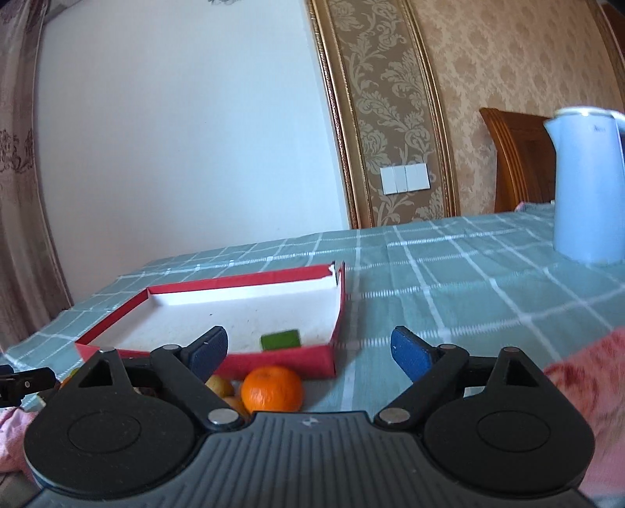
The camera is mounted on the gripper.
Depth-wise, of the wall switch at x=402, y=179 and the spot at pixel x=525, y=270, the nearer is the spot at pixel x=525, y=270.
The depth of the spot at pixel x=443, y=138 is 890 mm.
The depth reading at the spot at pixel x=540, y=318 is 220 mm.
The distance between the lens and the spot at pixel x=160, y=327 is 356 mm.
